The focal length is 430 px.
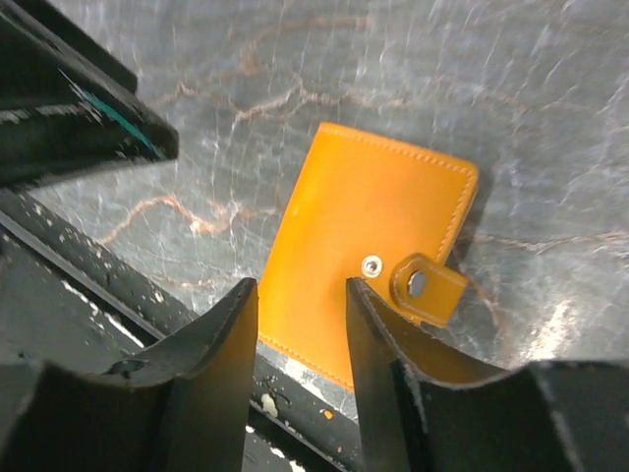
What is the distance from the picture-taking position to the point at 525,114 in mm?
174

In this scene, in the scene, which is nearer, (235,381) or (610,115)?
(235,381)

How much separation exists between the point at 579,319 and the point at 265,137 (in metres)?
0.16

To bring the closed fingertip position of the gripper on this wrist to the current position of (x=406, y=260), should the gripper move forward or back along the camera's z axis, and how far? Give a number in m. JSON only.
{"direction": "forward", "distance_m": 0.021}

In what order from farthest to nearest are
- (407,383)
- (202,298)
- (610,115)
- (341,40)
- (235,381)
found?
(202,298) > (341,40) > (610,115) > (235,381) > (407,383)

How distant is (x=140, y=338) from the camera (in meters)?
0.25

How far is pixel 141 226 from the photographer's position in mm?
254

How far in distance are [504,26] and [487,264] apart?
0.326 ft

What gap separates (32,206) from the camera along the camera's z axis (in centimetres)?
30.3

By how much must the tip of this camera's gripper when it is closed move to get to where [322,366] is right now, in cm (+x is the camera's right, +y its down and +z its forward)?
(0.8, 3.8, 3.3)

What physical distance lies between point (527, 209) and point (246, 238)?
0.436 ft

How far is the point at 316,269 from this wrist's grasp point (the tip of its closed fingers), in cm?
3.8

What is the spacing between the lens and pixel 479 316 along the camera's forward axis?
17.8cm

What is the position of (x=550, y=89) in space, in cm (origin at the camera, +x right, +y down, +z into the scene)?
(9.4, -5.8, 17.0)

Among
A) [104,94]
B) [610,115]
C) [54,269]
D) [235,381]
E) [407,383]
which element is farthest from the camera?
[54,269]

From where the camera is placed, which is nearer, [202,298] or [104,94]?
[104,94]

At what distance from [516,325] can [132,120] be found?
0.17 meters

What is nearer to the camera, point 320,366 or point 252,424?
point 320,366

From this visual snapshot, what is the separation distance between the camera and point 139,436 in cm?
5.1

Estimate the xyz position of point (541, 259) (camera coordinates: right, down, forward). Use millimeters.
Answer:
(90, 9, 169)

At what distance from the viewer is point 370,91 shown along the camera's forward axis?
0.20 metres

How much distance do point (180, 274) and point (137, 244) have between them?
0.04 meters

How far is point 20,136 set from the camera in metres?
0.13

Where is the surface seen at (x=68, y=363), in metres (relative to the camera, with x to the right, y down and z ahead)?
(-0.160, 0.083, 0.271)

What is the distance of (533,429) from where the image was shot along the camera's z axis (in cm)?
3.4

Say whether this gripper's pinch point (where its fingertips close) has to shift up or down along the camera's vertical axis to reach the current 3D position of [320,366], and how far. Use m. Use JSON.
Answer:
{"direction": "down", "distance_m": 0.038}

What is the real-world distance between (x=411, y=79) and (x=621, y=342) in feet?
0.44
